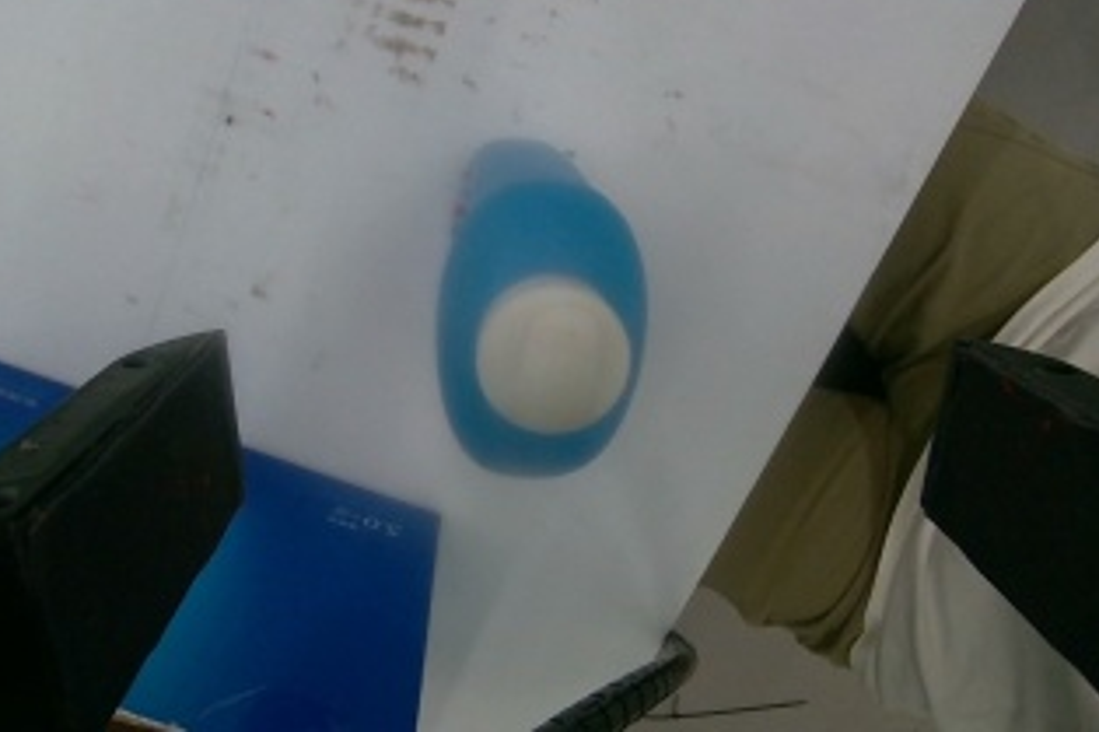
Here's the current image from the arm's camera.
For a two-finger grasp, how wide is the white cap (cm)?

3.1

